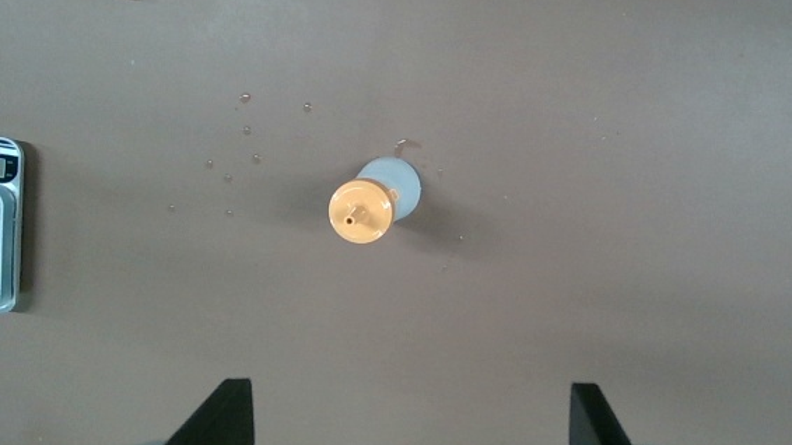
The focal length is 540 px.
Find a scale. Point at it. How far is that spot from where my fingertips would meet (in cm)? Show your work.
Where the fingertips would meet: at (415, 393), depth ≈ 16.4 cm
Scale: at (10, 151), depth ≈ 59.5 cm
Ahead = object depth - fingertip depth = 59.5 - 16.4 = 43.1 cm
Right of the fingertips ≈ -47.8 cm
Down from the fingertips ≈ -11.0 cm
Total distance = sqrt(ahead^2 + right^2 + down^2) = sqrt(43.1^2 + (-47.8)^2 + (-11.0)^2) = 65.3 cm
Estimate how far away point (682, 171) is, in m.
0.593
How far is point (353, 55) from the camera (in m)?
0.586
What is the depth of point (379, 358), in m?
0.635
